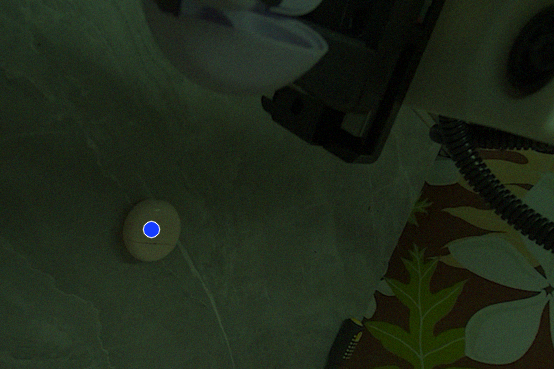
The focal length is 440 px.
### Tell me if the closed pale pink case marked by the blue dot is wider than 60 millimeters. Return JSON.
{"answer": false}

